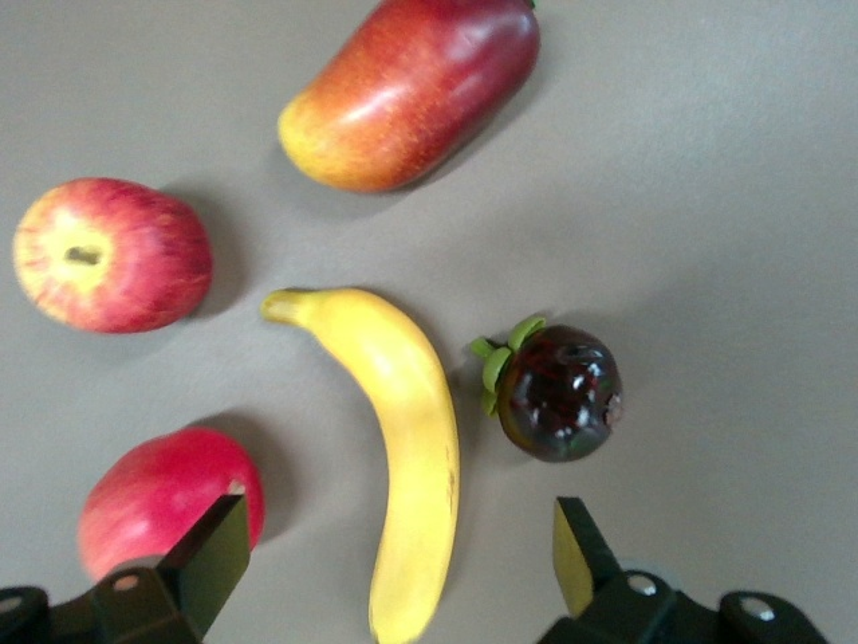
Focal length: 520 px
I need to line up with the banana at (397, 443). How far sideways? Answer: 0.006 metres to the left to line up with the banana at (397, 443).
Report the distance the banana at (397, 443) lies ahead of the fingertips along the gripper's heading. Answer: Looks like 0.078 metres.
